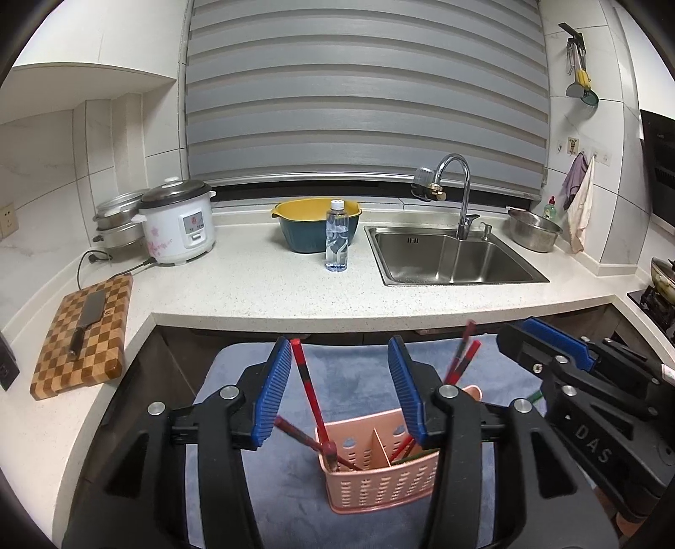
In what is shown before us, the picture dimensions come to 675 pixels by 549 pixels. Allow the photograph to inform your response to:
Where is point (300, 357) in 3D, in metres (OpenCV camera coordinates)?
(-0.029, 0.063, 0.189)

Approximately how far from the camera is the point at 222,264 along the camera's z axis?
70.6 cm

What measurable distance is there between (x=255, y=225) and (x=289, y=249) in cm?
29.8

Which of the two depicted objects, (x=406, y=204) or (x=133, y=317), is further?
(x=406, y=204)

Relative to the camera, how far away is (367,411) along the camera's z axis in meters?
0.374

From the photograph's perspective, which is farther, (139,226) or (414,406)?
(139,226)

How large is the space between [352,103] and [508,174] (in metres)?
0.782

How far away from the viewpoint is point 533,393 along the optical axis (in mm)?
345

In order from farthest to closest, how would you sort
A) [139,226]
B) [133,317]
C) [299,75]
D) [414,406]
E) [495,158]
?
[495,158], [299,75], [139,226], [133,317], [414,406]

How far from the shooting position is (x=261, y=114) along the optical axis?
2.739ft

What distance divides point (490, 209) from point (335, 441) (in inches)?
48.61

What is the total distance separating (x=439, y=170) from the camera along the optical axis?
2.326ft

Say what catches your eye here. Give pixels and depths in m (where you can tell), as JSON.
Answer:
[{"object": "water bottle", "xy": [336, 236]}, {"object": "sink", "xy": [452, 257], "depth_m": 0.990}, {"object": "blue-grey towel", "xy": [345, 367], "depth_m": 0.466}, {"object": "pink slotted utensil basket", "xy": [380, 485], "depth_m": 0.191}, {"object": "rice cooker", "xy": [177, 224], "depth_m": 0.628}, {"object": "red chopstick", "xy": [309, 393], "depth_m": 0.200}]

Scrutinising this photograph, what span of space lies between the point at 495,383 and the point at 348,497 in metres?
0.345

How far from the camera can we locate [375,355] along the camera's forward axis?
0.490m

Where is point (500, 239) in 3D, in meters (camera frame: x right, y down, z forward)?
(0.693, -0.150, 0.946)

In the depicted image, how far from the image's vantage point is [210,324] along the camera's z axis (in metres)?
0.514

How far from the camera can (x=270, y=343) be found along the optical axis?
1.709 ft
